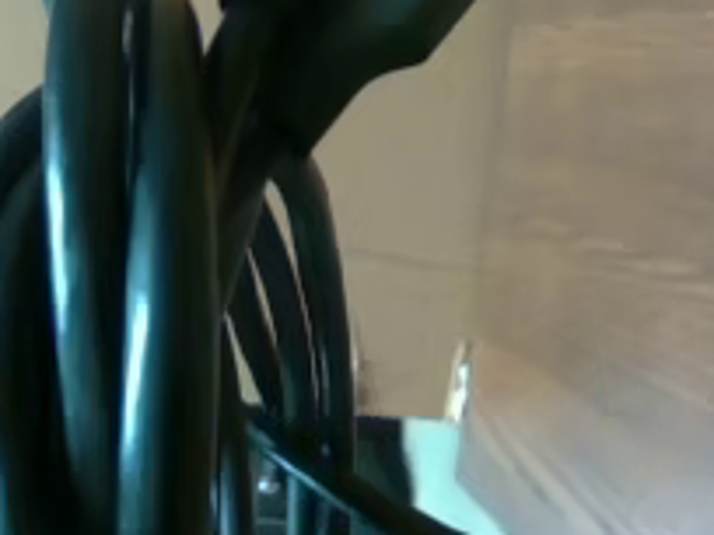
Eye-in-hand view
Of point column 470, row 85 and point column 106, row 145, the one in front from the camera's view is point column 106, row 145.
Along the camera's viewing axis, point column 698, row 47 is twenty-nine inches out.
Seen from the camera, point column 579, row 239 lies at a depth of thirty-four inches.
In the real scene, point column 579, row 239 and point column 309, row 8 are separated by thirty-one inches, point to point.
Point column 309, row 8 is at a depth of four inches.
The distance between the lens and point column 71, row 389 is three inches.
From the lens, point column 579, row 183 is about thirty-five inches away.
